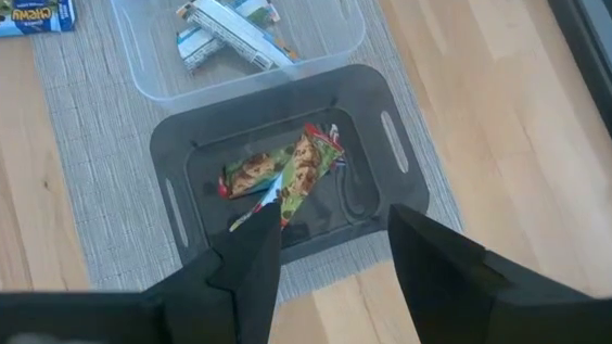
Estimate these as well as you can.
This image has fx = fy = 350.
**Question:** Going by depth from the camera, is the spot at (607, 21) the nearer one relative to the spot at (139, 190)?
A) Yes
B) No
**Answer:** B)

**Question:** is the spot at (35, 84) nearer to camera compared to the spot at (512, 76)
A) No
B) Yes
**Answer:** B)

**Question:** The spot at (226, 318) is less than 30 mm from camera, true?
A) Yes
B) No
**Answer:** B)

**Question:** So how far away from us is the spot at (240, 75) in this picture?
A) 351 mm
B) 1333 mm
C) 548 mm
D) 854 mm
**Answer:** A)

**Question:** How far are the spot at (35, 84) and the spot at (512, 76) from each other?
A) 122 mm
B) 248 mm
C) 504 mm
D) 60 mm
**Answer:** C)

